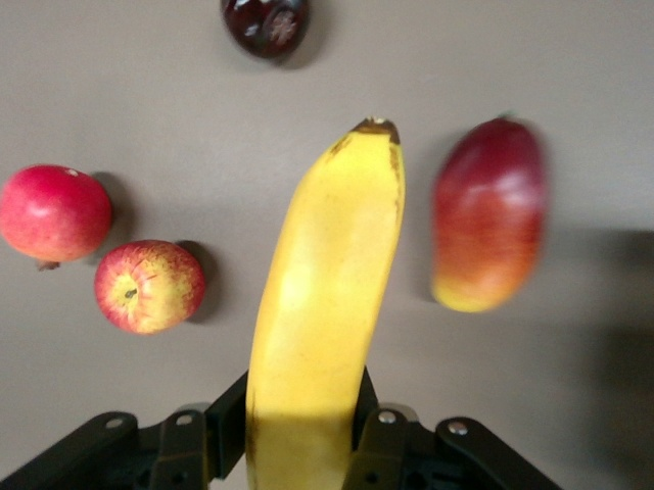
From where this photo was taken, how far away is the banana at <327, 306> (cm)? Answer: Its depth is about 11.5 cm.
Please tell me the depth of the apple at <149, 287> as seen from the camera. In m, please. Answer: That's 0.282 m.
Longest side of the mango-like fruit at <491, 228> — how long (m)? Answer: Estimated 0.115 m.
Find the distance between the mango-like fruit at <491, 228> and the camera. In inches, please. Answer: 8.9 in from the camera.
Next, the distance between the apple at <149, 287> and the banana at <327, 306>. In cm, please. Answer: approx 21.1 cm
